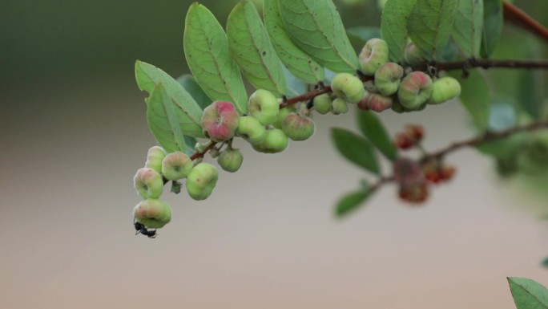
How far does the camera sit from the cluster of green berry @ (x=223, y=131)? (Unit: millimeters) 284 mm
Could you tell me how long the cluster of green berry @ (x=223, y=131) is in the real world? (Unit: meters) 0.048 m
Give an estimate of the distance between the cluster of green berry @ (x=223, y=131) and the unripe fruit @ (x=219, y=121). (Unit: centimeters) 0.3 cm
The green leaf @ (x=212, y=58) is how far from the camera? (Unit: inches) 11.6 in
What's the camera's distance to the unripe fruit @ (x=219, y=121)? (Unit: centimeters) 28.6 cm
